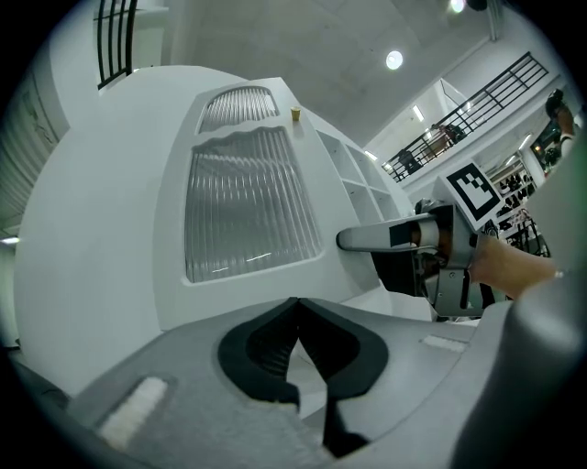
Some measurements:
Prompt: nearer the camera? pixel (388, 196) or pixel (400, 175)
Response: pixel (388, 196)

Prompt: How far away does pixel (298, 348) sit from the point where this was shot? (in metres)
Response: 0.39

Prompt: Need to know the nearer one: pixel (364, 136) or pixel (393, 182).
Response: pixel (393, 182)

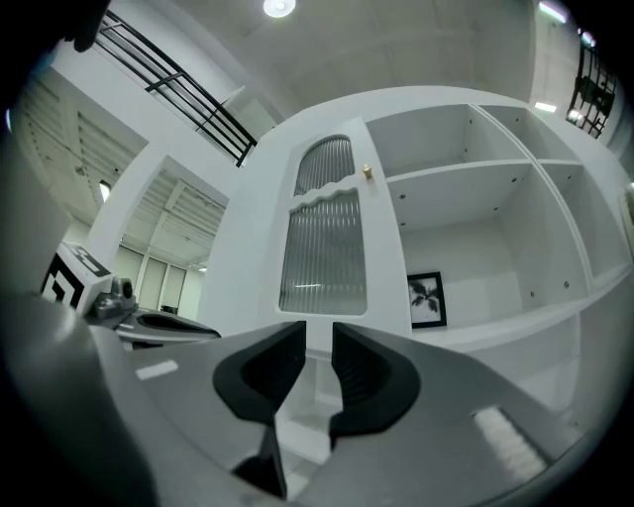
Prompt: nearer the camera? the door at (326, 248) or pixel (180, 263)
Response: door at (326, 248)

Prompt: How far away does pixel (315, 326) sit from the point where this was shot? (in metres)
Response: 0.23

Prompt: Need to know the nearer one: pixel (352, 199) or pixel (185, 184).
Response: pixel (352, 199)

